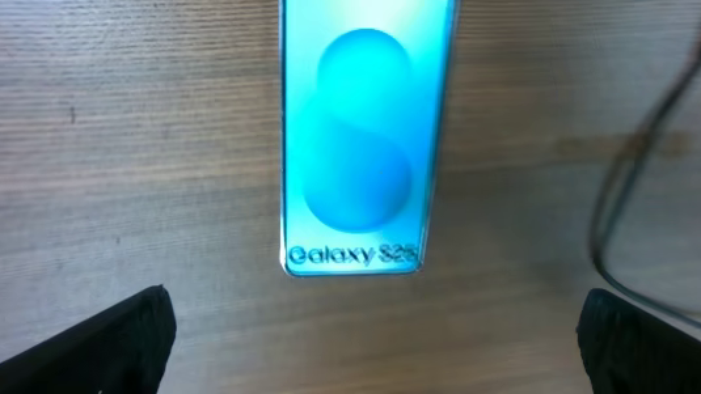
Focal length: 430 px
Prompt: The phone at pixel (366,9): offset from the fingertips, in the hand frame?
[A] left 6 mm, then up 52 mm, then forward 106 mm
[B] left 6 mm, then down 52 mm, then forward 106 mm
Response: [A]

